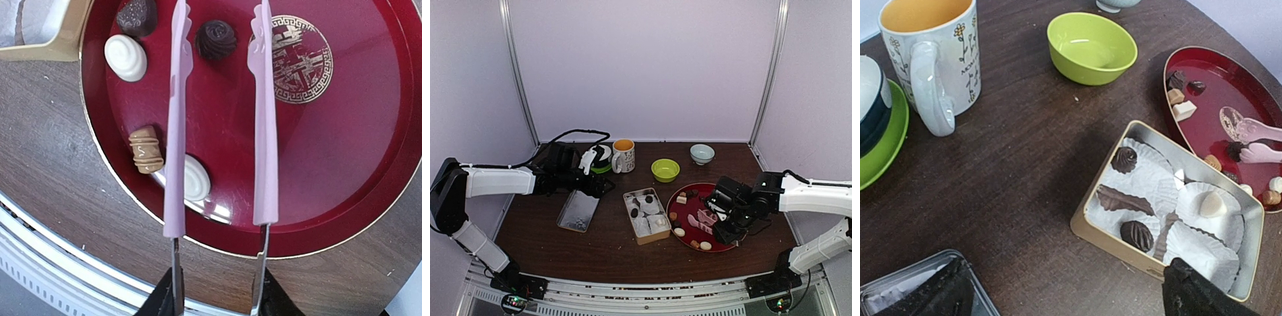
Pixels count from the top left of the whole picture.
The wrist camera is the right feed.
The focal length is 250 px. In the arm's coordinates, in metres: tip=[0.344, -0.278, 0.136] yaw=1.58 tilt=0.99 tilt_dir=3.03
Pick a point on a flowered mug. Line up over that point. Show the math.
Flowered mug: at (930, 45)
Spot straight below the gripper: (1041, 279)
Gap right in the image: about -0.100 m
Gap up in the image: about 0.138 m
Image right, in the arm's axes = (cos(yaw), sin(yaw)) = (cos(1.58), sin(1.58)) = (-0.009, 1.000)
Image up, in the arm's axes = (-sin(yaw), cos(yaw)) = (-1.000, -0.009)
Move = gap right * image right + gap up * image up = -0.100 * (-0.009, 1.000) + 0.138 * (-1.000, -0.009) = (-0.137, -0.101) m
Goal = tip + move = (0.344, -0.278) + (-0.137, -0.101) = (0.207, -0.379) m
Distance to move = sqrt((-0.137)^2 + (-0.101)^2) = 0.170 m
Lined up before moving (within 0.02 m)? 0.170 >= 0.02, so no
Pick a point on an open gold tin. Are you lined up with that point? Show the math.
Open gold tin: at (1113, 239)
Spot straight below the gripper: (1041, 279)
Gap right in the image: about 0.049 m
Gap up in the image: about 0.030 m
Image right, in the arm's axes = (cos(yaw), sin(yaw)) = (cos(1.58), sin(1.58)) = (-0.009, 1.000)
Image up, in the arm's axes = (-sin(yaw), cos(yaw)) = (-1.000, -0.009)
Move = gap right * image right + gap up * image up = 0.049 * (-0.009, 1.000) + 0.030 * (-1.000, -0.009) = (-0.030, 0.049) m
Goal = tip + move = (0.344, -0.278) + (-0.030, 0.049) = (0.314, -0.229) m
Distance to move = sqrt((-0.030)^2 + 0.049^2) = 0.057 m
Lined up (within 0.02 m)? 0.057 >= 0.02, so no
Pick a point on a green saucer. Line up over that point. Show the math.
Green saucer: at (870, 165)
Spot straight below the gripper: (1041, 279)
Gap right in the image: about -0.183 m
Gap up in the image: about 0.083 m
Image right, in the arm's axes = (cos(yaw), sin(yaw)) = (cos(1.58), sin(1.58)) = (-0.009, 1.000)
Image up, in the arm's axes = (-sin(yaw), cos(yaw)) = (-1.000, -0.009)
Move = gap right * image right + gap up * image up = -0.183 * (-0.009, 1.000) + 0.083 * (-1.000, -0.009) = (-0.081, -0.184) m
Goal = tip + move = (0.344, -0.278) + (-0.081, -0.184) = (0.263, -0.462) m
Distance to move = sqrt((-0.081)^2 + (-0.184)^2) = 0.201 m
Lined up before moving (within 0.02 m)? 0.201 >= 0.02, so no
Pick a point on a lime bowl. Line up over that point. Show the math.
Lime bowl: at (1091, 48)
Spot straight below the gripper: (1041, 279)
Gap right in the image: about 0.051 m
Gap up in the image: about 0.284 m
Image right, in the arm's axes = (cos(yaw), sin(yaw)) = (cos(1.58), sin(1.58)) = (-0.009, 1.000)
Image up, in the arm's axes = (-sin(yaw), cos(yaw)) = (-1.000, -0.009)
Move = gap right * image right + gap up * image up = 0.051 * (-0.009, 1.000) + 0.284 * (-1.000, -0.009) = (-0.284, 0.048) m
Goal = tip + move = (0.344, -0.278) + (-0.284, 0.048) = (0.060, -0.230) m
Distance to move = sqrt((-0.284)^2 + 0.048^2) = 0.288 m
Lined up before moving (within 0.02 m)? 0.288 >= 0.02, so no
